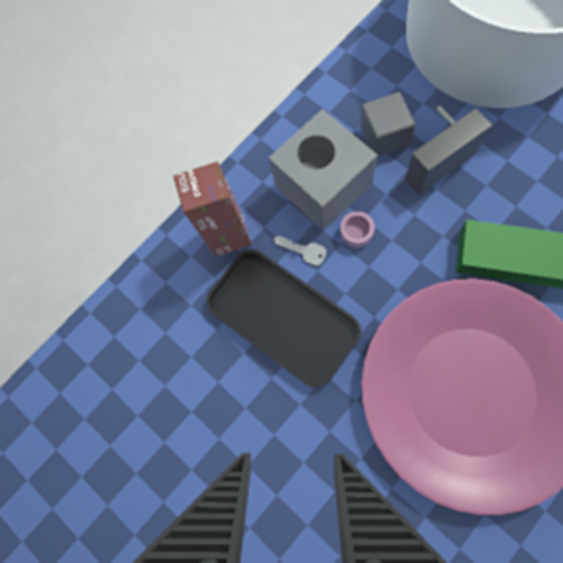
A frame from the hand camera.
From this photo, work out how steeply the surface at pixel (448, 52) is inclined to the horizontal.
around 86°

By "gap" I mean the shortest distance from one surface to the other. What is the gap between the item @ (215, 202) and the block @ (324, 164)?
around 0.045 m

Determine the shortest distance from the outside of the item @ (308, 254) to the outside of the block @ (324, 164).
around 0.017 m

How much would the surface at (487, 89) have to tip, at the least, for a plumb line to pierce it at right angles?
around 86°

